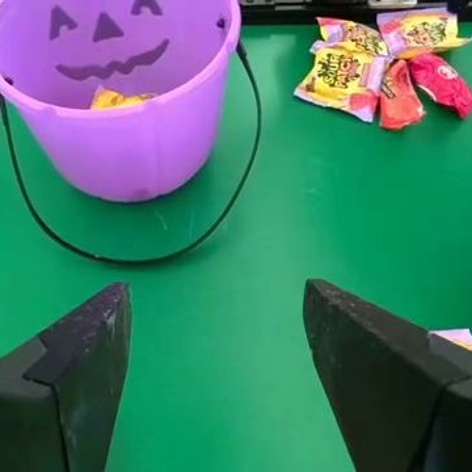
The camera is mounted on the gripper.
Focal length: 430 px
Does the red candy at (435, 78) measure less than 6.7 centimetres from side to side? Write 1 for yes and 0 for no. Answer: 1
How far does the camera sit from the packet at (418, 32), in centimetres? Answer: I'd say 44.0 centimetres.
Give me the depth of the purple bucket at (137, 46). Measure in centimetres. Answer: It's 39.1 centimetres away.
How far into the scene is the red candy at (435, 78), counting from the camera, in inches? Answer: That's 15.9 inches.
